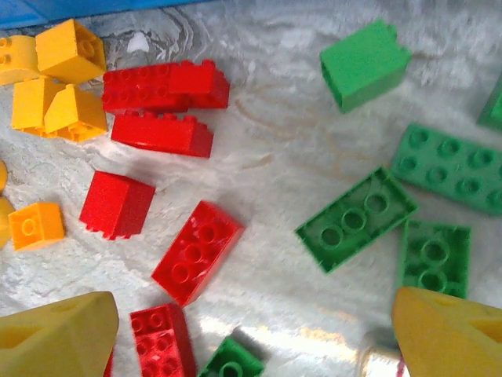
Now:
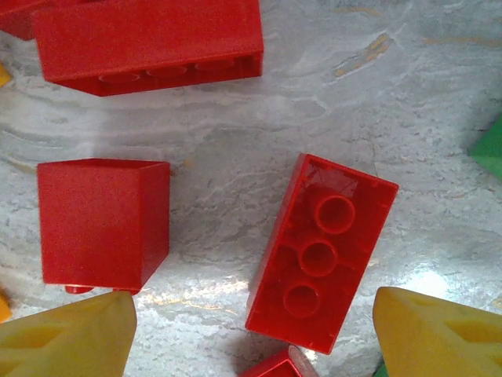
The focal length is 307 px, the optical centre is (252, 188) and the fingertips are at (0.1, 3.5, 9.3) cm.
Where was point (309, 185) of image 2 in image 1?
[199, 216]
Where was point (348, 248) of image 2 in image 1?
[208, 253]
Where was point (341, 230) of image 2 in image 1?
[205, 241]
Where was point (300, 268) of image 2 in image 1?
[183, 256]
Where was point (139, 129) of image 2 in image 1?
[148, 168]
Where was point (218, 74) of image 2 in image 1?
[186, 152]
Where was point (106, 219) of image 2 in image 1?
[111, 202]
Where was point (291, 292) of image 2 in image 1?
[176, 267]
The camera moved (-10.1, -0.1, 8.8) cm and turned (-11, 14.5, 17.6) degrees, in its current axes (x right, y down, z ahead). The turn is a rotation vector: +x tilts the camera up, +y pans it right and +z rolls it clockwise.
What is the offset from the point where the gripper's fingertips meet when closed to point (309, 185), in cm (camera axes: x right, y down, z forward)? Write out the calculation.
Same point in image 1: (199, 216)
Lens distortion: small
Without the rotation = (199, 216) rotated by (11, -14.5, -17.6) degrees = (118, 186)
Shift in x = 118 − 309 = -191 px
Pixels from centre = 118 − 252 = -134 px
Depth = (focal length × move right − pixels from centre × move ahead) ÷ shift = (307 × (-10.1) − (-134) × 8.8) ÷ (-191) = (-3100.7 − (-1179.2)) ÷ (-191) = -1921.5 ÷ (-191) = 10.1 cm
Right of the camera = (x − centre x) × depth ÷ focal length = (309 − 252) × 10.1 ÷ 307 = 1.9 cm
Down from the camera = (y − centre y) × depth ÷ focal length = (185 − 188) × 10.1 ÷ 307 = -0.1 cm
From the fingertips = (right, down, depth) − fingertips = (1.9, -0.1, 10.1) − (0.1, 3.5, 9.3) = (1.8, -3.6, 0.8) cm
Between the fingers? no
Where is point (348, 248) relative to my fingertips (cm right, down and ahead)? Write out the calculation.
Same point in image 1: (208, 253)
Lens distortion: small
Without the rotation = (208, 253) rotated by (11, -14.5, -17.6) degrees = (141, 219)
Shift in x = 141 − 348 = -207 px
Pixels from centre = 141 − 252 = -111 px
Depth = (focal length × move right − pixels from centre × move ahead) ÷ shift = (307 × (-10.1) − (-111) × 8.8) ÷ (-207) = (-3100.7 − (-976.8)) ÷ (-207) = -2123.9 ÷ (-207) = 10.3 cm
Right of the camera = (x − centre x) × depth ÷ focal length = (348 − 252) × 10.3 ÷ 307 = 3.2 cm
Down from the camera = (y − centre y) × depth ÷ focal length = (248 − 188) × 10.3 ÷ 307 = 2.0 cm
From the fingertips = (right, down, depth) − fingertips = (3.2, 2.0, 10.3) − (0.1, 3.5, 9.3) = (3.1, -1.5, 1.0) cm
Between the fingers? maybe
